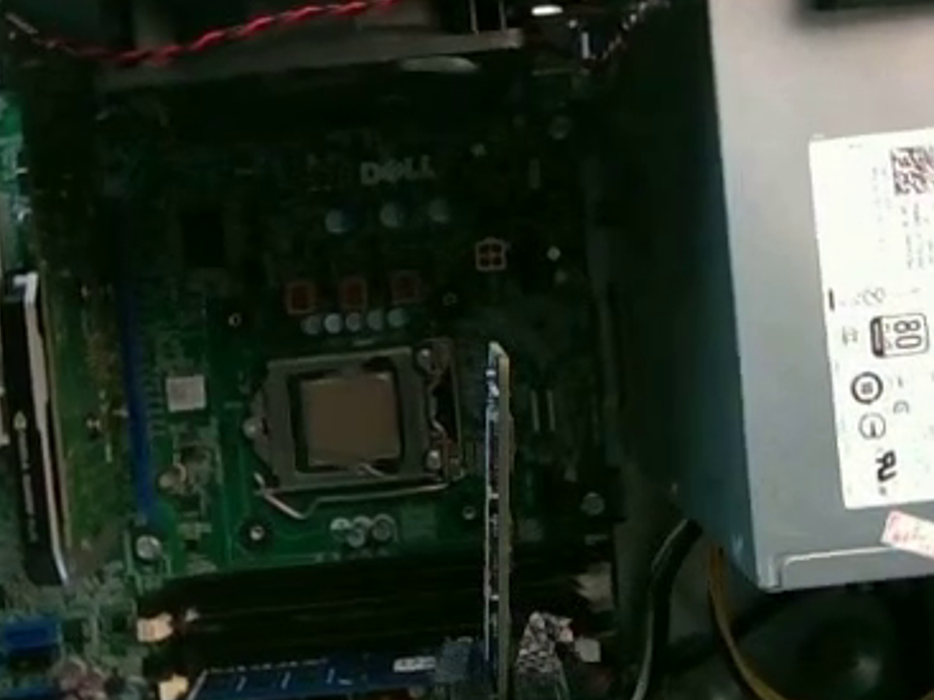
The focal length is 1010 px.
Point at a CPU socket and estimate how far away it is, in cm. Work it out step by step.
Pixel: (362, 421)
Edges: (254, 427), (455, 411)
Size in pixels = sqrt((455 - 254)^2 + (427 - 411)^2) = 202 px
Real size ≈ 6.9 cm
Distance from the camera = focal length * real size / size in pixels = 1010 * 6.9 / 202 = 34.5 cm
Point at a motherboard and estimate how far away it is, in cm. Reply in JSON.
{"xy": [202, 314], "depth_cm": 35.2}
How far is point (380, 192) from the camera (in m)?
0.351
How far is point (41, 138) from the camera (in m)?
0.289
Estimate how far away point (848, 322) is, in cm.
21.1
